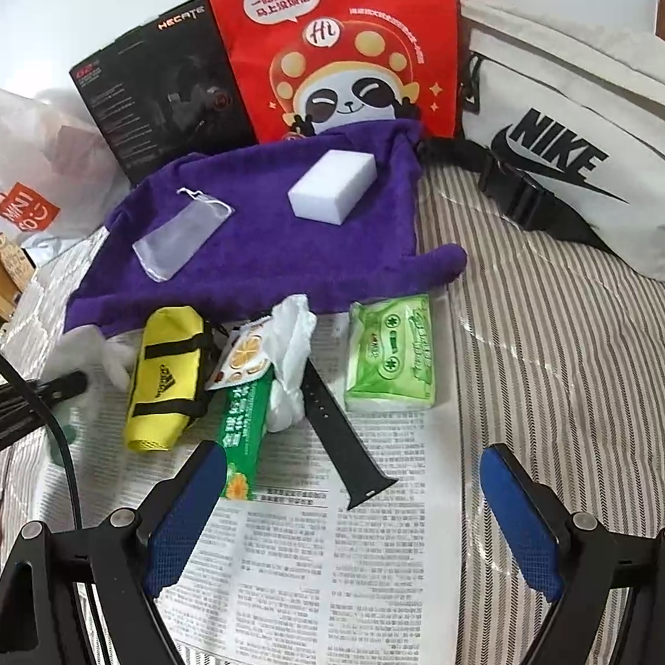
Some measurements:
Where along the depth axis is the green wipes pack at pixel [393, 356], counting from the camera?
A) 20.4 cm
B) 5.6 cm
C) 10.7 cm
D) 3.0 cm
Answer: A
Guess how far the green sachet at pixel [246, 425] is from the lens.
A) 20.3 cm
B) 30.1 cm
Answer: A
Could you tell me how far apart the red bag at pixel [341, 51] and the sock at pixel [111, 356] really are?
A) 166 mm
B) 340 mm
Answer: B
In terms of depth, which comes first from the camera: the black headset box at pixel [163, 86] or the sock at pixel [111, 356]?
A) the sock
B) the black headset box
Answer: A
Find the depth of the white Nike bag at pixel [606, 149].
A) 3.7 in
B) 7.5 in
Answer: B
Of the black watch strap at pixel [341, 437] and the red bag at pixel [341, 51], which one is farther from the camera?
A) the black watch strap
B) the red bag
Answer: B
